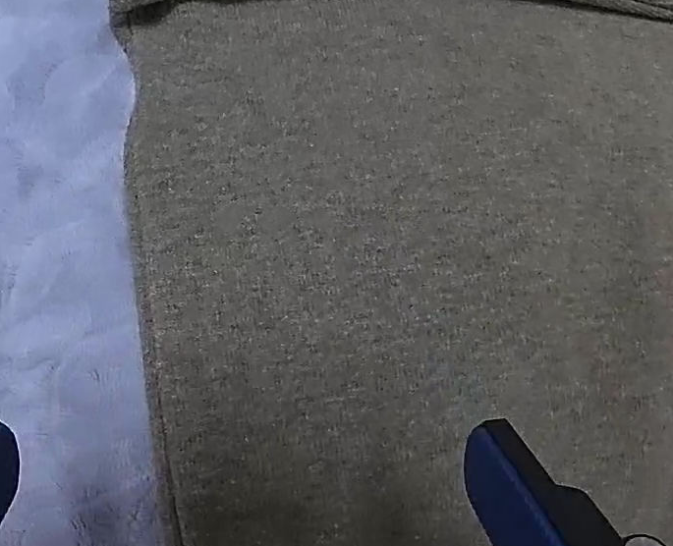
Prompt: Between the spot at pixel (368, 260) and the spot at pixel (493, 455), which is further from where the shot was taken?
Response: the spot at pixel (368, 260)

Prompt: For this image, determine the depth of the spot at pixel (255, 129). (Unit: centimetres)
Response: 20.3cm

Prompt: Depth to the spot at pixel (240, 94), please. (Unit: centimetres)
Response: 20.4cm

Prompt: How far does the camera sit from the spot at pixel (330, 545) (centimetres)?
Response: 18.6cm

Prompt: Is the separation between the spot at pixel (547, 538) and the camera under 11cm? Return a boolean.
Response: true

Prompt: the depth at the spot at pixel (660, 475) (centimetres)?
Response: 20.4cm

